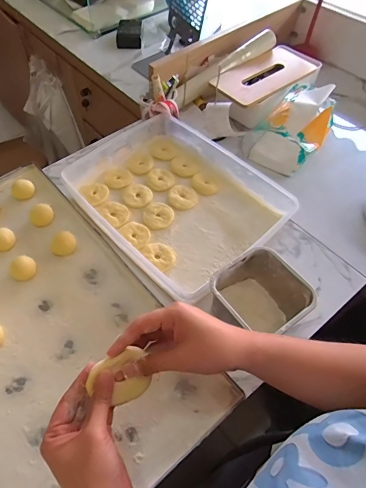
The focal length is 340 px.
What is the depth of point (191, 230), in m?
0.631
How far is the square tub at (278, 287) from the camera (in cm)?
51.5
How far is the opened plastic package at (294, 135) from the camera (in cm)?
71.9
